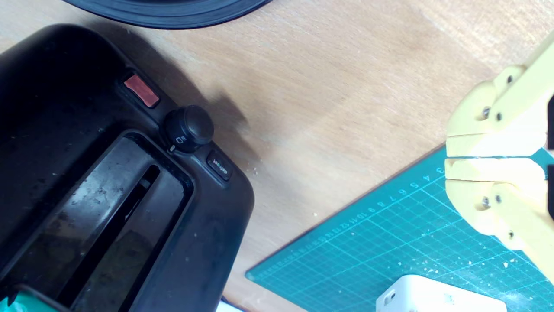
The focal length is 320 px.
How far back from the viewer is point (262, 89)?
0.295 meters

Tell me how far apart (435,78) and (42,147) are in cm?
27.4

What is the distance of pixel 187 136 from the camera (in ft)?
0.854

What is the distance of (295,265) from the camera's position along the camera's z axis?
0.488 metres

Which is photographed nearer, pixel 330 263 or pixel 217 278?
pixel 217 278

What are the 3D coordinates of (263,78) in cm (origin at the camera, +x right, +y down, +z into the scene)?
(-0.3, -7.3, 28.6)

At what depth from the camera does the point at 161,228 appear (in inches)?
9.37

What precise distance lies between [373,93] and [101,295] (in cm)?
24.3

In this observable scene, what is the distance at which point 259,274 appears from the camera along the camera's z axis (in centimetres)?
53.8

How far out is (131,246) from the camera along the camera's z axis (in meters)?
0.218

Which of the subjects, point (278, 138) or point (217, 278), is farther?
point (278, 138)

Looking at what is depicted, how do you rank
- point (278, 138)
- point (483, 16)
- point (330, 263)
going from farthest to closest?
point (330, 263), point (278, 138), point (483, 16)

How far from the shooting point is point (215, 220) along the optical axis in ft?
0.916

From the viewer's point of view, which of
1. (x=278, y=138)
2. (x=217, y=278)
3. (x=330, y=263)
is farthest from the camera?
(x=330, y=263)

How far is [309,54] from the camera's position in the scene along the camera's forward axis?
26.0 centimetres

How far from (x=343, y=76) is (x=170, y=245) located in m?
0.189

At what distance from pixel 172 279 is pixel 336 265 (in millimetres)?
286

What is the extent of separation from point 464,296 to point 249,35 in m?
0.406

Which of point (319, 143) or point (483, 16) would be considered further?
point (319, 143)

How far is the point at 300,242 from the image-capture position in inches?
17.45

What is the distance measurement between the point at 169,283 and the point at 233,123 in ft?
0.545

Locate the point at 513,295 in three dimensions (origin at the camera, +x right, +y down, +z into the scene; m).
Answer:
(0.306, 0.168, 0.395)

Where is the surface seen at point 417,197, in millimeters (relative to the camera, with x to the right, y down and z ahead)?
(152, 37, 329)
